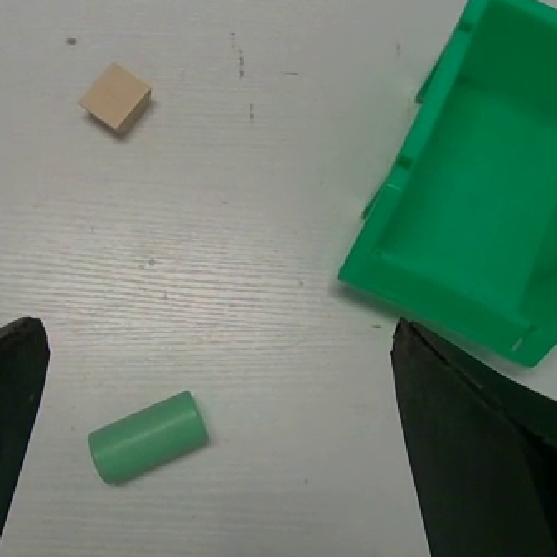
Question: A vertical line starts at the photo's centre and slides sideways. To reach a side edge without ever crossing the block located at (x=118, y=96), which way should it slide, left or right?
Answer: Right

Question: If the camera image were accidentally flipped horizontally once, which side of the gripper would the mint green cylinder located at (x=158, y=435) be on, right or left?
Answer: Right

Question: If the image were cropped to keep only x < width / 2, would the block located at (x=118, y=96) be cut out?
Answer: No

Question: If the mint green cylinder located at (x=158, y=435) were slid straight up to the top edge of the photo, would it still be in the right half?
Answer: No

